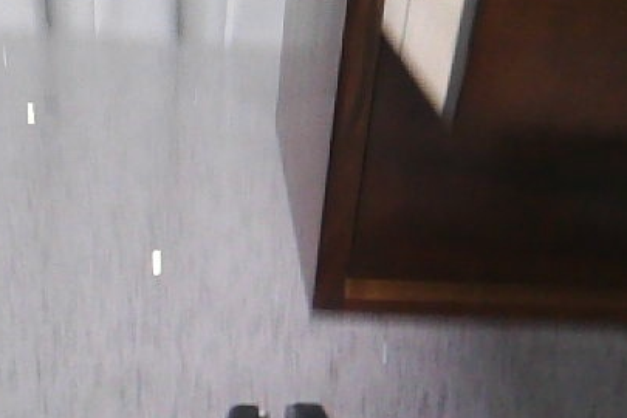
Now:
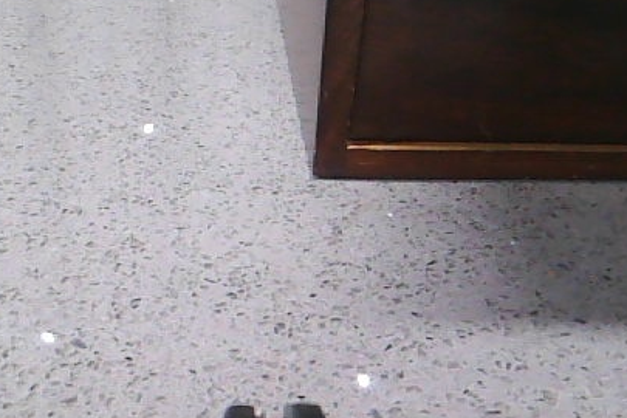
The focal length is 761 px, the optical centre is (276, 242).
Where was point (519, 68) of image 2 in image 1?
[502, 221]
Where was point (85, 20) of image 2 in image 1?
[100, 161]
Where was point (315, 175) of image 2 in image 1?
[313, 316]
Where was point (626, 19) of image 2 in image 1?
[597, 182]
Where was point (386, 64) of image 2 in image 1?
[381, 213]
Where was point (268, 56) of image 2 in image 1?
[270, 199]
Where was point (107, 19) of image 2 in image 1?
[120, 160]
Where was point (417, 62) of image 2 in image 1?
[409, 213]
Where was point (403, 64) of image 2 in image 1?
[396, 214]
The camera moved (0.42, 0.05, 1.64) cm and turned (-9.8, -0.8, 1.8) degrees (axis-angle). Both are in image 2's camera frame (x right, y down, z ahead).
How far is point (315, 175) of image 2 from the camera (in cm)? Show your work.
Same point in image 1: (313, 316)
Lens distortion: small
Corrected for the turn = (313, 316) rotated by (9.8, 0.8, -1.8) degrees = (324, 184)
Shift in x = 324 - 315 = 9 px, too small to triangulate
Depth by eye ≈ 28.8 cm
